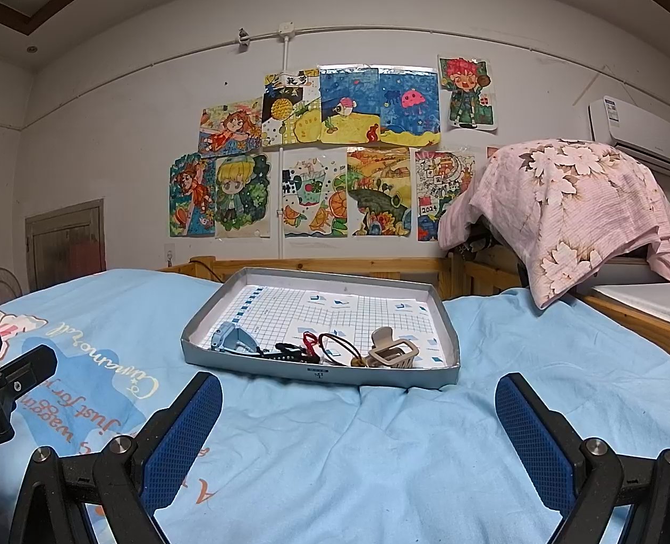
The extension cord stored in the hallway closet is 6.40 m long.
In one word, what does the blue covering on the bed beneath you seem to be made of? Fabric
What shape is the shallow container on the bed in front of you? Rectangular
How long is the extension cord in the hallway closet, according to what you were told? 6.40 m
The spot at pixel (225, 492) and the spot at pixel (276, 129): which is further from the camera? the spot at pixel (276, 129)
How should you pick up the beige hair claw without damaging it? Grip it gently, without squeezing hard
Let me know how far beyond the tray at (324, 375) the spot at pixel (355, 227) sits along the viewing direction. Around 37.2 inches, I think.
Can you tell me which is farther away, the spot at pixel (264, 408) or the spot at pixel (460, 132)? The spot at pixel (460, 132) is the more distant one.
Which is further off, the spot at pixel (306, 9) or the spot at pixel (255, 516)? Looks like the spot at pixel (306, 9).
